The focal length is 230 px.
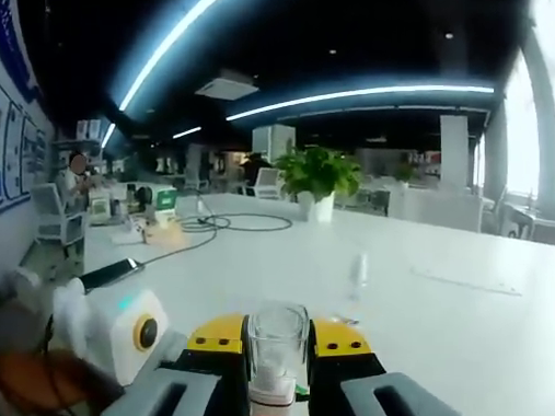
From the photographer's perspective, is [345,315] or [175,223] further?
[175,223]

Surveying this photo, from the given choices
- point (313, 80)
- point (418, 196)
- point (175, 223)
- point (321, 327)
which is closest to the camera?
point (321, 327)

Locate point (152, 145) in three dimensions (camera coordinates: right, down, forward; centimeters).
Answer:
(-290.7, -145.7, 471.4)

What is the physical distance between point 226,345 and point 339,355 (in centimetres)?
4.2

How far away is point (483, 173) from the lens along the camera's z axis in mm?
3417

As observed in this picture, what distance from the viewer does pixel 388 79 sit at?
2944 mm

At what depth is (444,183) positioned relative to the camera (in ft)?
12.748

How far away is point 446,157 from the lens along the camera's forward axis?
386.8cm

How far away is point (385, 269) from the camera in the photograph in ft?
1.589

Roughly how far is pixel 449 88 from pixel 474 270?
3.685 m

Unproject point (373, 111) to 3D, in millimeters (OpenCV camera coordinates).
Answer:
(2113, -2144, 4504)

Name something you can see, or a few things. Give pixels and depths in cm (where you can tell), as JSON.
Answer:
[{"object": "small bottle", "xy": [359, 270], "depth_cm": 28.3}, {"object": "potted plant", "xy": [315, 180], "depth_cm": 85.3}, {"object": "clear cover", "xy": [278, 343]}]

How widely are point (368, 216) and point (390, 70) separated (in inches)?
112.21

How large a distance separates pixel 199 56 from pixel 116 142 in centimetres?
334.7

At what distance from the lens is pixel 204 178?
5039 mm

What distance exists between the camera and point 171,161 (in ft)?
15.930

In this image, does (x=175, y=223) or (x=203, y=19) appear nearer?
(x=175, y=223)

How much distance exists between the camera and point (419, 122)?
416.6 centimetres
